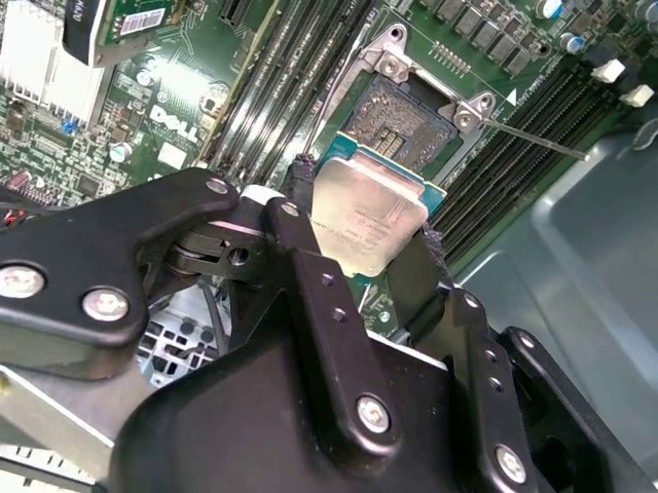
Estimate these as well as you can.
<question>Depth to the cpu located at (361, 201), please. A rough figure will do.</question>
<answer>14 cm.</answer>
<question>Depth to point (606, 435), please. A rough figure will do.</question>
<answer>9 cm.</answer>
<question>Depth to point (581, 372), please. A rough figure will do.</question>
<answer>16 cm.</answer>
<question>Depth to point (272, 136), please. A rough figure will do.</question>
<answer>21 cm.</answer>
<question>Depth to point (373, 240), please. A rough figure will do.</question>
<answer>15 cm.</answer>
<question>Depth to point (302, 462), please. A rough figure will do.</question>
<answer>6 cm.</answer>
